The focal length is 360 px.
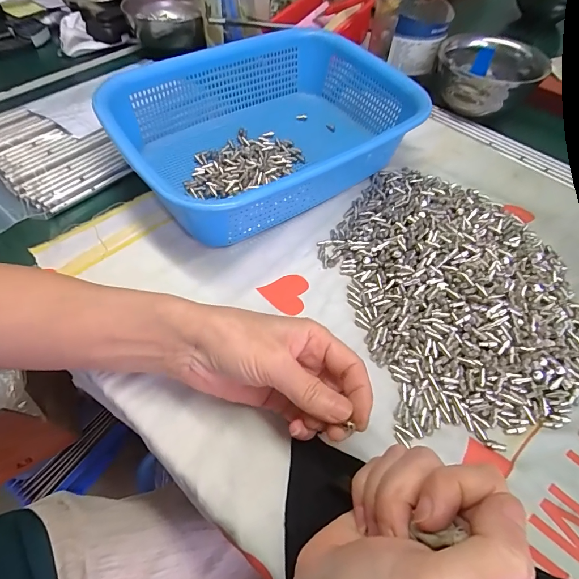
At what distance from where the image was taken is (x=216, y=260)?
1.049ft

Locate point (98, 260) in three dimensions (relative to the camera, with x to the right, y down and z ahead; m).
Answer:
(-0.167, -0.025, 0.318)

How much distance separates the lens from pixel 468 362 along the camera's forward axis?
26.2 cm

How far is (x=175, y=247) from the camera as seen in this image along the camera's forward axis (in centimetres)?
32.9

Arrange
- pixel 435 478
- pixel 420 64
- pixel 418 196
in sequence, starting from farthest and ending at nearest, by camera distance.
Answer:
pixel 420 64 → pixel 418 196 → pixel 435 478

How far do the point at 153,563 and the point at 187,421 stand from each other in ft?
0.78

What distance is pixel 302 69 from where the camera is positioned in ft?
1.46

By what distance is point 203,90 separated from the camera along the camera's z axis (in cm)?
39.6

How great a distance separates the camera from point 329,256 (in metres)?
0.33

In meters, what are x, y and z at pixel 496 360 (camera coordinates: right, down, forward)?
(0.149, 0.051, 0.262)

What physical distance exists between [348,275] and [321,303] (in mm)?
39

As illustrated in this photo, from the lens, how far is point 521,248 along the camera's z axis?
32.3 centimetres

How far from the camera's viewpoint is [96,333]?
0.725ft

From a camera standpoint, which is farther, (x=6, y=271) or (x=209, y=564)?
(x=209, y=564)

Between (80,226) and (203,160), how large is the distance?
5.45 inches

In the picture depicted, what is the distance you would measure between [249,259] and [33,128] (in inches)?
11.29

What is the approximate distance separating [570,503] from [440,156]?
13.59 inches

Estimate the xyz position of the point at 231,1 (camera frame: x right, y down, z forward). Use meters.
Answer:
(-0.073, -0.365, 0.460)

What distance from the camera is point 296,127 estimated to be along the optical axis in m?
0.44

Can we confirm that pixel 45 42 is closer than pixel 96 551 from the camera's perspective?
No

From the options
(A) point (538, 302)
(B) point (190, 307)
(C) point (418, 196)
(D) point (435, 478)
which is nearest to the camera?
(D) point (435, 478)

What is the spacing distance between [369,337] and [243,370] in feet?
0.39

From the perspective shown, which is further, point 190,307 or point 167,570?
point 167,570
